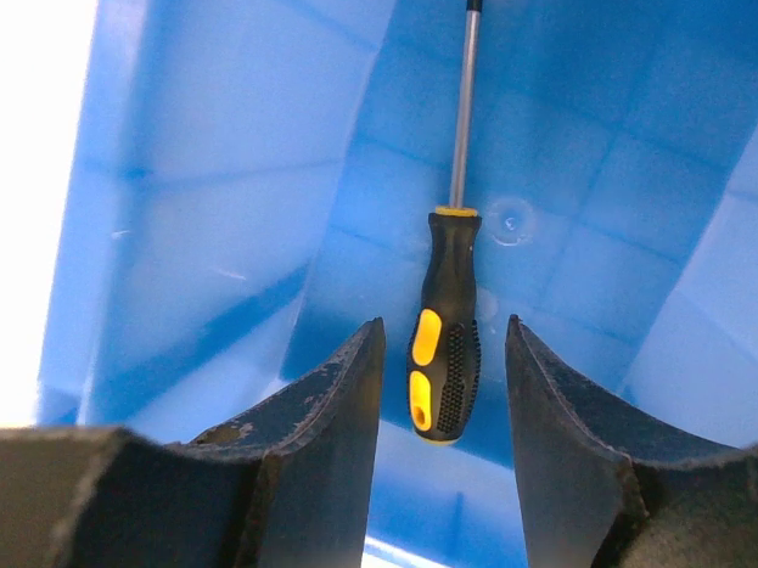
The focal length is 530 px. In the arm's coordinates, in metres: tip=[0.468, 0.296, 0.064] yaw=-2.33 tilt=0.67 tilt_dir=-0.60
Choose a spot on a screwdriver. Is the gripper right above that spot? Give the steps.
Screwdriver: pixel (443, 355)
Where the gripper would land: (454, 310)
Gap right in the image: about -0.003 m
Gap up in the image: about -0.015 m
Image right, in the arm's axes = (cos(yaw), sin(yaw)) = (cos(-2.33), sin(-2.33)) = (-0.688, -0.725)
Image up, in the arm's axes = (-sin(yaw), cos(yaw)) = (0.725, -0.688)
Move = gap right * image right + gap up * image up = -0.003 * (-0.688, -0.725) + (-0.015) * (0.725, -0.688) = (-0.009, 0.012) m
Target = tip + move = (0.468, 0.296) + (-0.009, 0.012) = (0.459, 0.308) m
Length of the move = sqrt((-0.009)^2 + 0.012^2) = 0.015 m
Lined up (within 0.02 m)? 0.015 < 0.02, so yes
